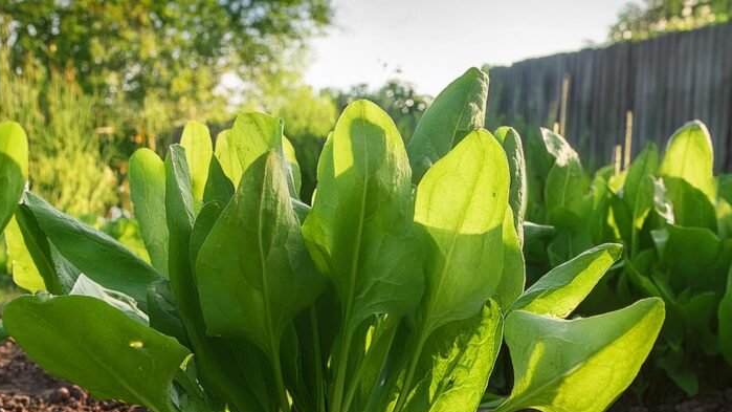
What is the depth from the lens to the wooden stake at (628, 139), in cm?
307.4
